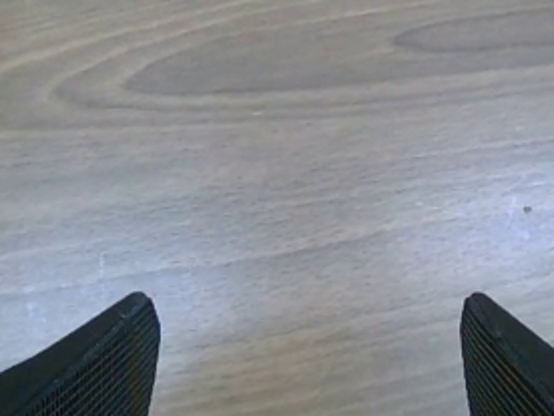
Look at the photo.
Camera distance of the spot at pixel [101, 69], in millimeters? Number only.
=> 275
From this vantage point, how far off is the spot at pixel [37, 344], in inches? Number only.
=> 10.2
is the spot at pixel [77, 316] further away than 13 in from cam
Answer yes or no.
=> no
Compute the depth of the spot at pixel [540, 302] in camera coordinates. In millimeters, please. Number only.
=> 270
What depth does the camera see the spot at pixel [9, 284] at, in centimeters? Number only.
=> 26.2
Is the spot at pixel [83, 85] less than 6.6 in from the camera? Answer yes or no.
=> no
